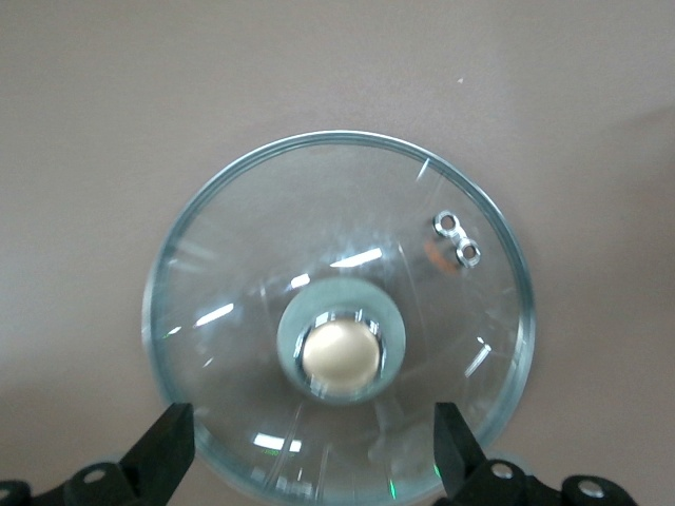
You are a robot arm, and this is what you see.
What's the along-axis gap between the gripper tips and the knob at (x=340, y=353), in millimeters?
Around 41 millimeters
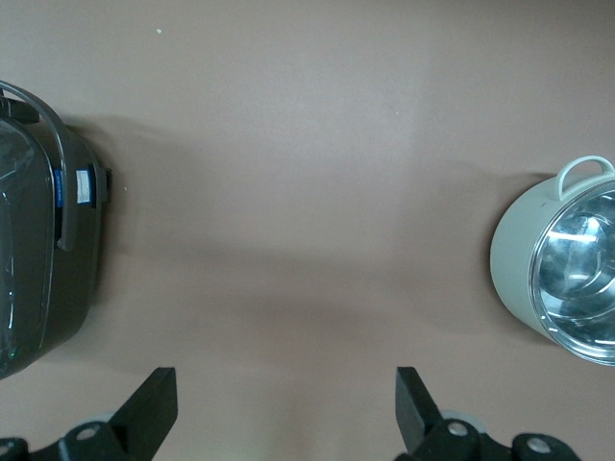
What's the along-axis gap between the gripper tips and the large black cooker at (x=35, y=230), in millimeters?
Around 273 millimeters
